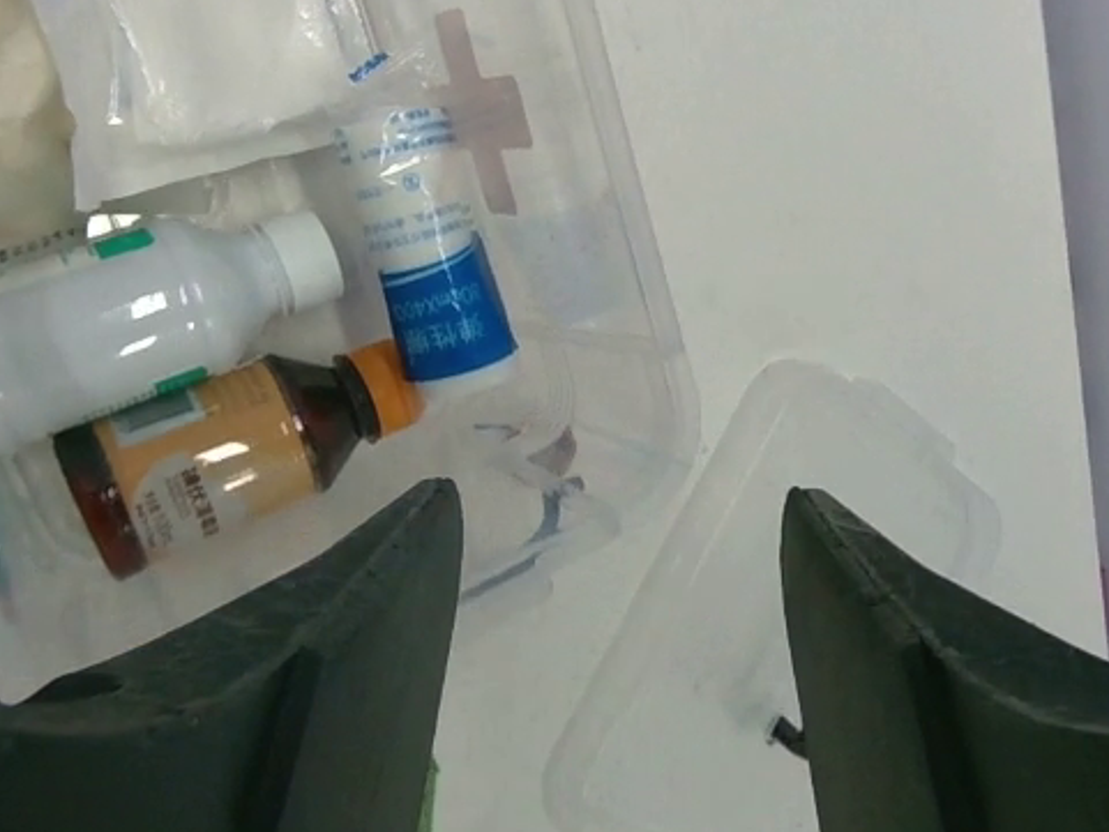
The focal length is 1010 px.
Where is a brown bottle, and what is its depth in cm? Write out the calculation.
Pixel: (220, 452)
Endpoints: (80, 511), (399, 371)
Size in the image = sqrt((399 - 80)^2 + (511 - 371)^2) = 348 px
Physical size: about 9.3 cm
Distance from the camera = focal length * physical size / size in the image = 1010 * 9.3 / 348 = 27.0 cm
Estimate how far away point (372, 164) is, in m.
0.27
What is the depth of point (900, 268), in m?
0.46
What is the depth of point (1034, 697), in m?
0.07
